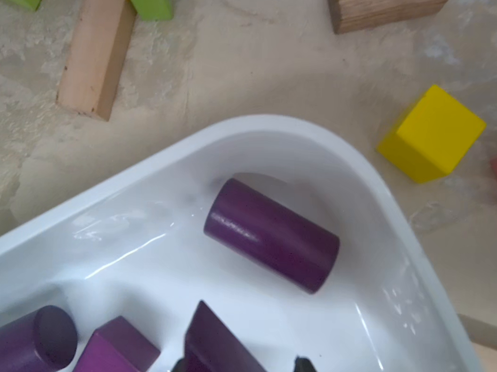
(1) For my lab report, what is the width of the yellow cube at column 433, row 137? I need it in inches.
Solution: 1.2
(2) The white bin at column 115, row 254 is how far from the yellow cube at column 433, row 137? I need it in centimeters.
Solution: 17.4
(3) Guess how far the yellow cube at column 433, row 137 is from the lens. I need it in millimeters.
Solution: 149
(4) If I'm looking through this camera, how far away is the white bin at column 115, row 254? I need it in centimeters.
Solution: 18.0
